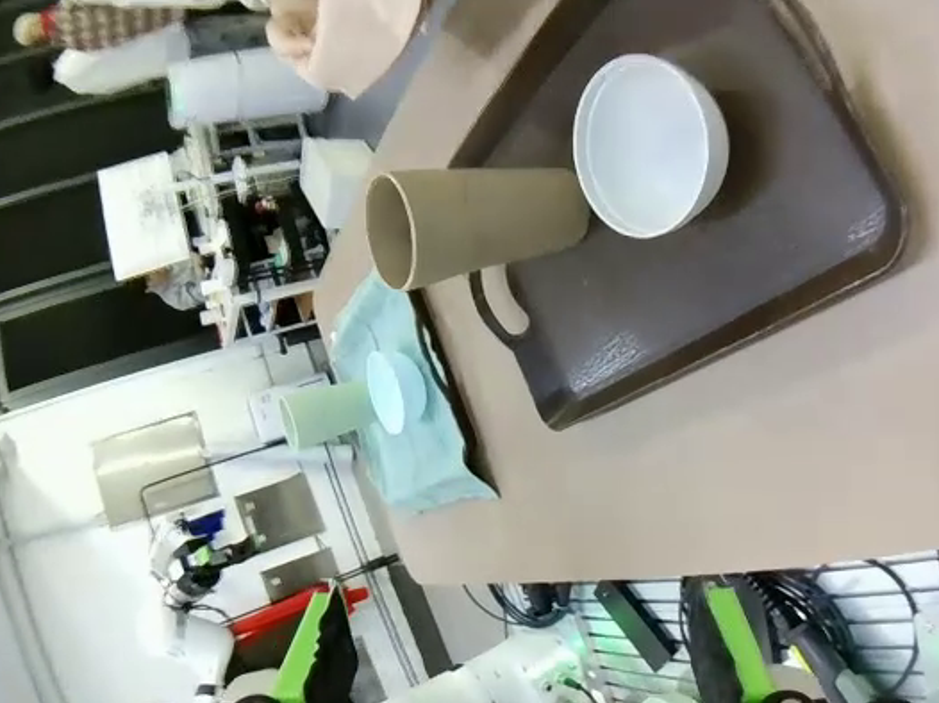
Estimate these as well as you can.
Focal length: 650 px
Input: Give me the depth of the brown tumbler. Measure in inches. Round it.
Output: about 17 in
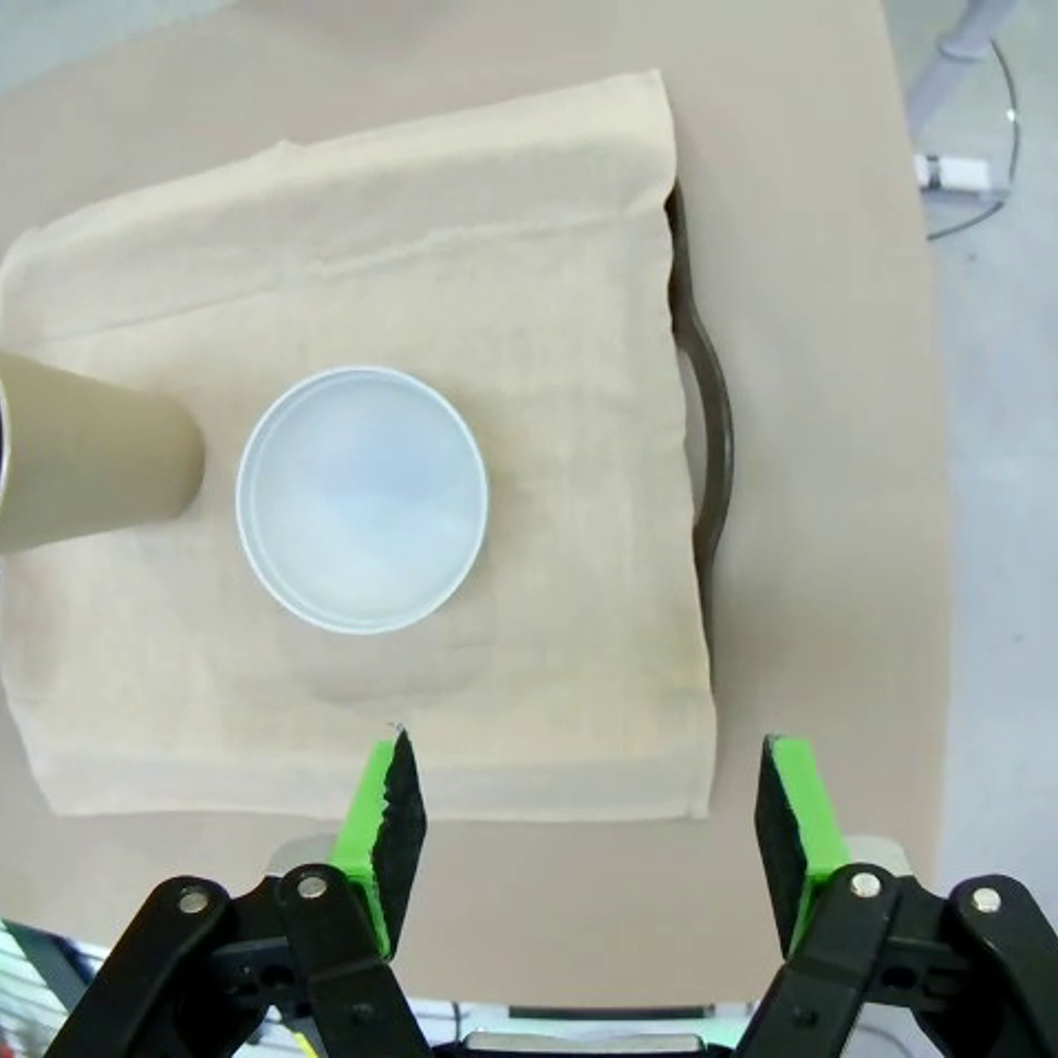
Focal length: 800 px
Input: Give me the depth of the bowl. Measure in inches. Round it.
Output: about 15 in
